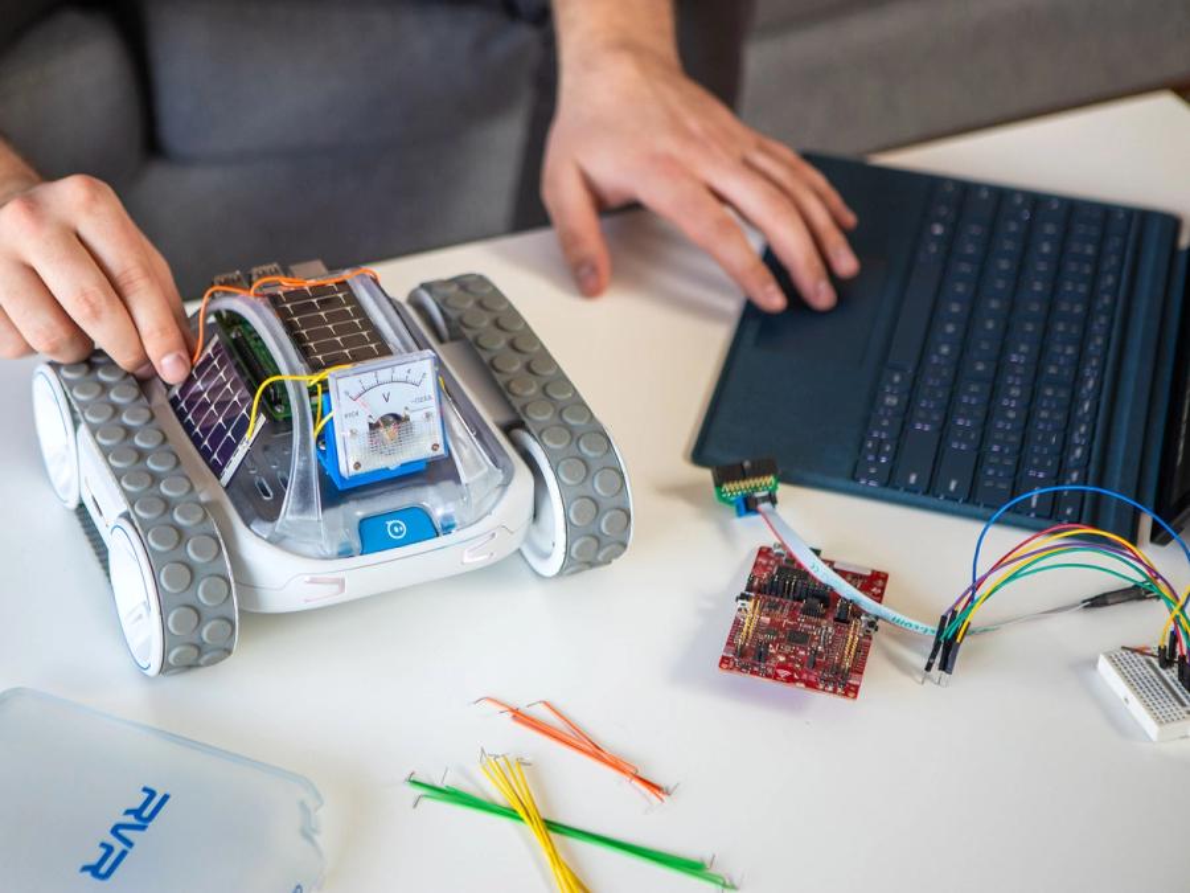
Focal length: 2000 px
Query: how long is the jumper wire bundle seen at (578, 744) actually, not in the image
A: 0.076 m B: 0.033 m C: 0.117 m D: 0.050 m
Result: C
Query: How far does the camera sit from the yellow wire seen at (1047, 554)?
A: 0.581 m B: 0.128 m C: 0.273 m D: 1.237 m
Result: D
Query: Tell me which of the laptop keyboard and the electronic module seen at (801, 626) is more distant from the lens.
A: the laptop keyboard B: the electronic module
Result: A
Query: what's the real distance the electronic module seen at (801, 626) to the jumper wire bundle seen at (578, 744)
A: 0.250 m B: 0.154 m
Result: B
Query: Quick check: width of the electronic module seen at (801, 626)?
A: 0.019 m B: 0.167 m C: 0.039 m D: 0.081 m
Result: D
